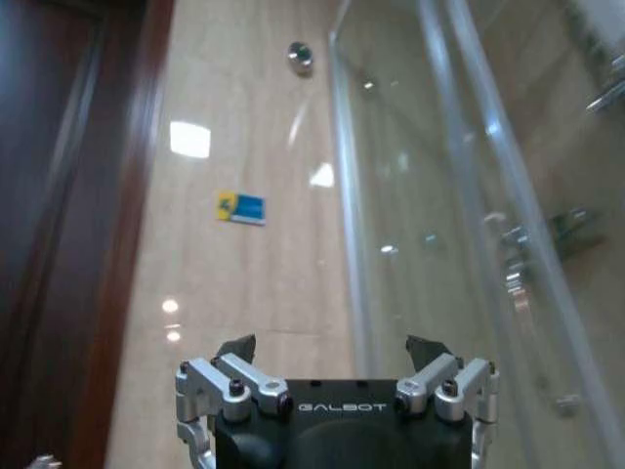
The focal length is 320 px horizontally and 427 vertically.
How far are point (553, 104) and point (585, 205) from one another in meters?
0.307

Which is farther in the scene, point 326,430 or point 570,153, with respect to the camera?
point 570,153

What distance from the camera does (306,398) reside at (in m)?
0.127

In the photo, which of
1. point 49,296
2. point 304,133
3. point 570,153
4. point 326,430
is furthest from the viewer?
point 570,153

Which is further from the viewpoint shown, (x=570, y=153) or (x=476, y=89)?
(x=570, y=153)

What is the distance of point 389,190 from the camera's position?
80.2 cm

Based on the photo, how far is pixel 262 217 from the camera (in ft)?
2.758

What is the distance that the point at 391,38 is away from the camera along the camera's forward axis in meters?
0.876

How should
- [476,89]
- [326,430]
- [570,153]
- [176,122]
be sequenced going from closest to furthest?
[326,430]
[476,89]
[176,122]
[570,153]

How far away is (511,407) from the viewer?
441 mm

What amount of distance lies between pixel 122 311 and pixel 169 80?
50.5cm

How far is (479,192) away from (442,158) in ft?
0.391

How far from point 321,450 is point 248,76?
1008 millimetres

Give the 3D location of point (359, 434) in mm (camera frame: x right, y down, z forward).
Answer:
(16, 51, 110)

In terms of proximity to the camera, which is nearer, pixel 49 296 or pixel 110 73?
pixel 49 296

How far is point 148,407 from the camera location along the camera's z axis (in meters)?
0.599

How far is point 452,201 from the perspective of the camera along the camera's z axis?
590 mm

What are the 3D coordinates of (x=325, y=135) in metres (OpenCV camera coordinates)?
(0.034, -0.250, 1.032)

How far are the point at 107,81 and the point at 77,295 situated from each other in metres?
0.491

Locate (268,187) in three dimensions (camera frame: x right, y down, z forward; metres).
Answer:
(-0.130, -0.106, 0.881)

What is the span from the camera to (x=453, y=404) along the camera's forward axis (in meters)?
0.119

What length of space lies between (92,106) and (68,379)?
553 mm

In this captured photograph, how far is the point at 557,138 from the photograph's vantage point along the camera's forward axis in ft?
3.925
